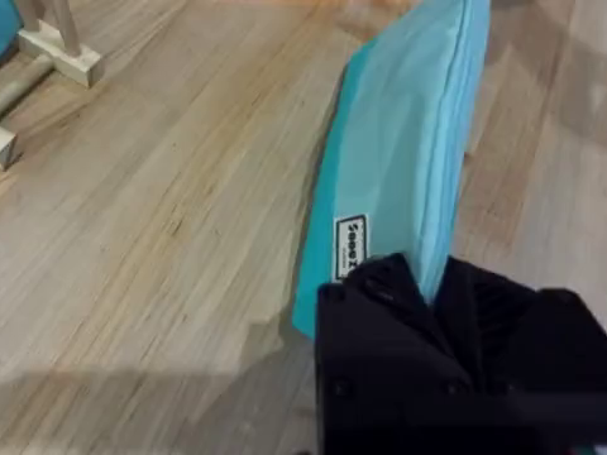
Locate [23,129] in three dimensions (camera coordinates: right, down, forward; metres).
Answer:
(-0.151, -0.053, 0.251)

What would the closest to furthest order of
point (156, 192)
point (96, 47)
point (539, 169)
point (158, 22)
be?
point (156, 192), point (96, 47), point (158, 22), point (539, 169)

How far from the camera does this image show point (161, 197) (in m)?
0.256

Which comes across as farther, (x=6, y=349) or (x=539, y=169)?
(x=539, y=169)

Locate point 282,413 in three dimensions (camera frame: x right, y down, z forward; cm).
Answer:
(-1.0, 9.3, 22.9)

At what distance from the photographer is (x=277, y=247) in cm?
26.3

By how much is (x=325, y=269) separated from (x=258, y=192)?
0.075 m

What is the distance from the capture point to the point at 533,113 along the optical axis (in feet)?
1.206

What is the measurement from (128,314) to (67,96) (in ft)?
0.434

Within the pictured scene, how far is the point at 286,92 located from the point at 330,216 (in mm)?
120

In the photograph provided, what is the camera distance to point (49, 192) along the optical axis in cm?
24.2

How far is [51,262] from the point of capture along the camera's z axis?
228 mm

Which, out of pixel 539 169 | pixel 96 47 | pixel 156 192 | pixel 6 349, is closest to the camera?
pixel 6 349

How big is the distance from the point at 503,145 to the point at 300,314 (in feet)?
0.703

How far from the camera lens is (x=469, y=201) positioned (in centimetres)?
31.5

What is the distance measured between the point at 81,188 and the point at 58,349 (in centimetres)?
8.4

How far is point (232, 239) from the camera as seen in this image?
258 millimetres

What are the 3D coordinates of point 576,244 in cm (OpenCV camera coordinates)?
(19.4, 1.2, 32.6)

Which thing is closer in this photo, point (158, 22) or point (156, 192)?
point (156, 192)

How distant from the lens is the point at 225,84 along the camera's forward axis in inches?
11.73

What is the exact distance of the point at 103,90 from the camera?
0.273 metres

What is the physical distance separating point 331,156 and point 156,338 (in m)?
0.131
